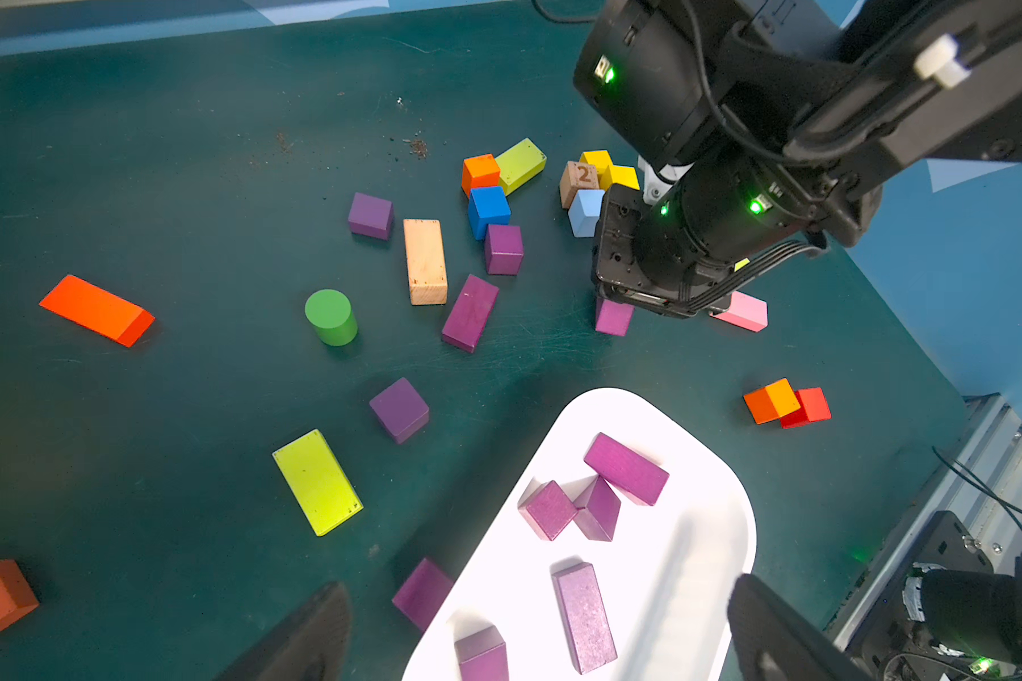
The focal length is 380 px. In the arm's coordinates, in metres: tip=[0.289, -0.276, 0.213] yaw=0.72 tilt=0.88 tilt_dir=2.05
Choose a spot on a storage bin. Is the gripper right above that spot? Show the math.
Storage bin: at (614, 401)
Where the gripper would land: (472, 554)
Gap right in the image ~ 0.097 m
Gap up in the image ~ 0.092 m
Image right, in the arm's axes = (cos(yaw), sin(yaw)) = (cos(0.72), sin(0.72)) = (0.752, 0.659)
Image up, in the arm's axes = (-sin(yaw), cos(yaw)) = (-0.659, 0.752)
Move = gap right * image right + gap up * image up = 0.097 * (0.752, 0.659) + 0.092 * (-0.659, 0.752) = (0.012, 0.133) m
New position = tip + move = (0.289, -0.276) + (0.012, 0.133) = (0.301, -0.143) m
Length of the move = sqrt(0.012**2 + 0.133**2) = 0.134 m
Lined up (within 0.02 m)? 0.134 >= 0.02, so no
